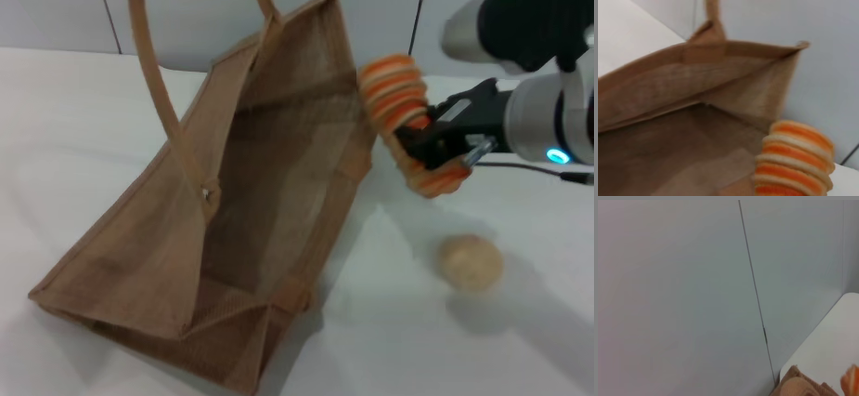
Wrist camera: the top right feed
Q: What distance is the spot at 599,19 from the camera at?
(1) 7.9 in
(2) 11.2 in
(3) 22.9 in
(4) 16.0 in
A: (3) 22.9 in
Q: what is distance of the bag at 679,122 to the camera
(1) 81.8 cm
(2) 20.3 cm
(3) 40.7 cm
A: (3) 40.7 cm
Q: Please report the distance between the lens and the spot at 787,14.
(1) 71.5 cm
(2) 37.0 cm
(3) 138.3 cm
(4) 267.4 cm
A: (2) 37.0 cm
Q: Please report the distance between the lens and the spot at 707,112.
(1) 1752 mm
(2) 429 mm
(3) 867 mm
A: (2) 429 mm
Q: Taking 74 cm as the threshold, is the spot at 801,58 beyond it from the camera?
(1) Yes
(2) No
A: (2) No
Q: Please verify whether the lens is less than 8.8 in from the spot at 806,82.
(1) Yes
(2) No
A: (2) No
